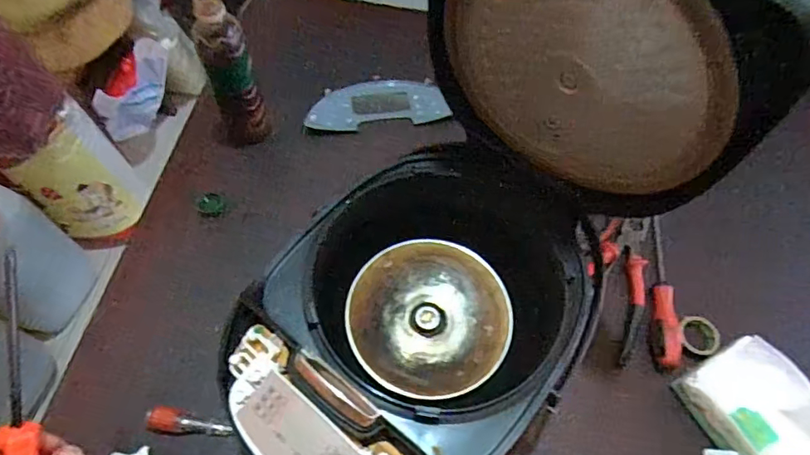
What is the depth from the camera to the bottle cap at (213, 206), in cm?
68.5
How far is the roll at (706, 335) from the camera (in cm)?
62.2
